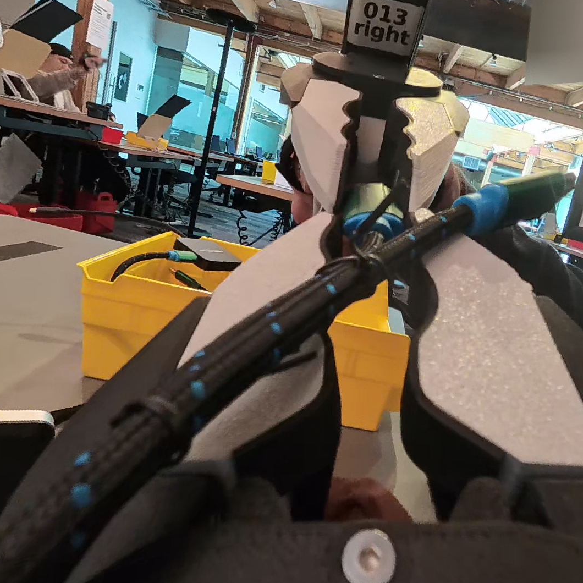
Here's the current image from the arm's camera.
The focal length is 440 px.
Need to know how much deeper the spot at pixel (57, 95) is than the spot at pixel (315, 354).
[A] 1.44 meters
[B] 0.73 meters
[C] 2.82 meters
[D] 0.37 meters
C
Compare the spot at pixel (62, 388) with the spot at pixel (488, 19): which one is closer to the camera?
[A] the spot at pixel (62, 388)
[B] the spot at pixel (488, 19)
A
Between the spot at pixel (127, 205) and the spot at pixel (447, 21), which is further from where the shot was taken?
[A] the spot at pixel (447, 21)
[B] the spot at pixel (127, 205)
B
